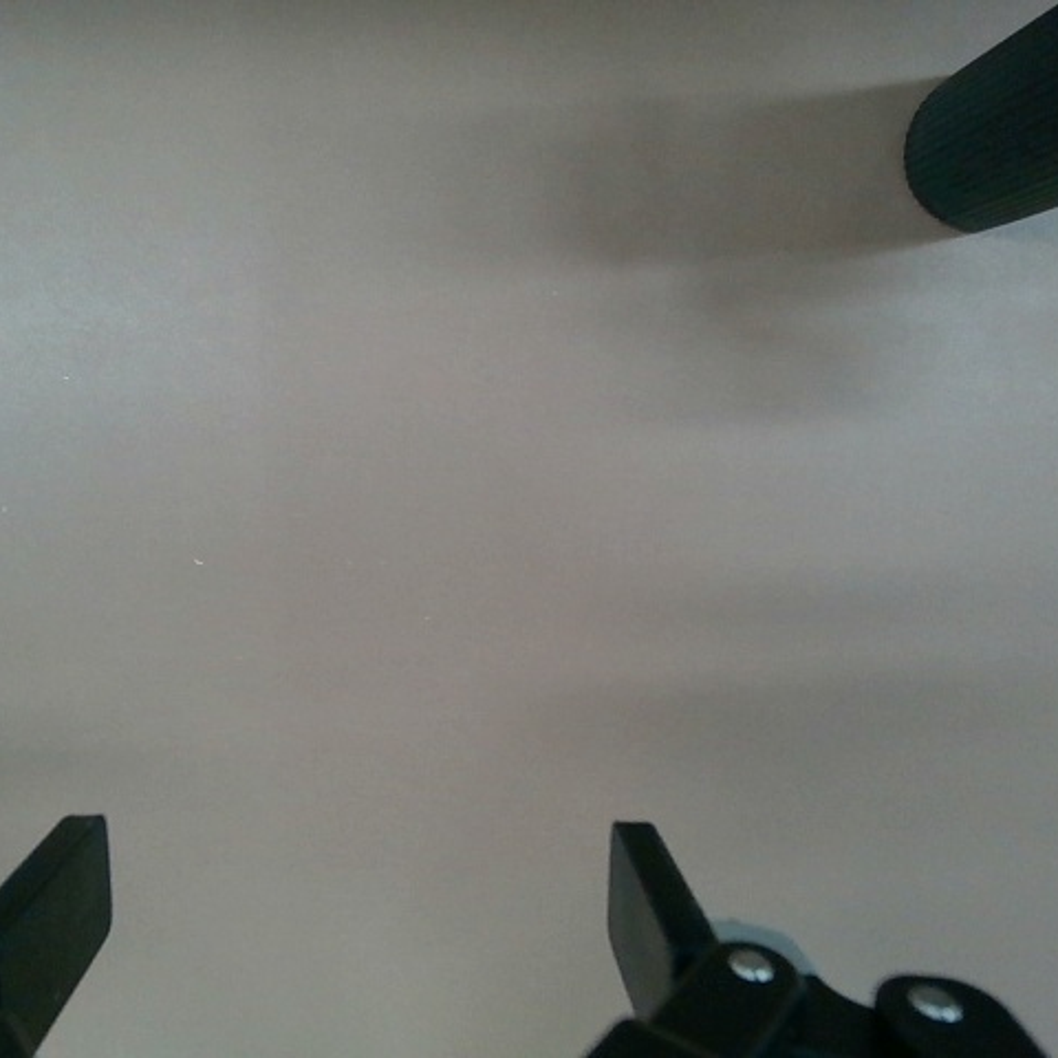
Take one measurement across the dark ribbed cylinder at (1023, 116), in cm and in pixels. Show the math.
Real size ≈ 9.0 cm
Endpoints: (998, 45), (1055, 207)
Apparent size = √((1055 - 998)² + (207 - 45)²) = 172 px
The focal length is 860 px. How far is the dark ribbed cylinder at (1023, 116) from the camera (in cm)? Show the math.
Depth = focal length · real size / apparent size = 860 · 9.0 / 172 = 45.0 cm
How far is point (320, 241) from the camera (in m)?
0.536
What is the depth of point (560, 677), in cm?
57.5
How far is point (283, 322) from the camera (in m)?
0.543
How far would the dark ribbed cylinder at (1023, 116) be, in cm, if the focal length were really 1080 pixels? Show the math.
Depth = focal length · real size / apparent size = 1080 · 9.0 / 172 = 56.5 cm
